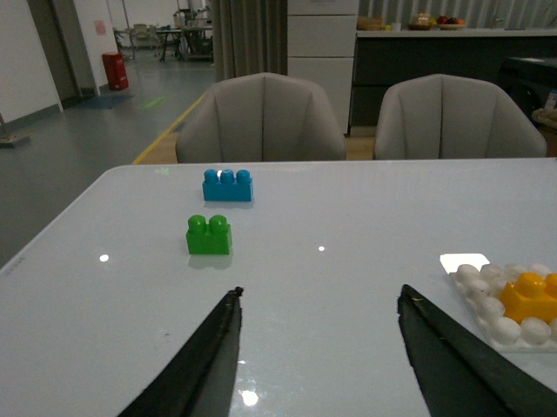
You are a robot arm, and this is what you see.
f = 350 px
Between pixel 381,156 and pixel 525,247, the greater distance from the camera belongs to pixel 381,156.
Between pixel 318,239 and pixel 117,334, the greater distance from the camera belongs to pixel 318,239.
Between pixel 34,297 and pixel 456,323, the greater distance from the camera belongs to pixel 34,297.
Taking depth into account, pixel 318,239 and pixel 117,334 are 0.329 m apart.
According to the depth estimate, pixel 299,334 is 0.412 m from the camera.
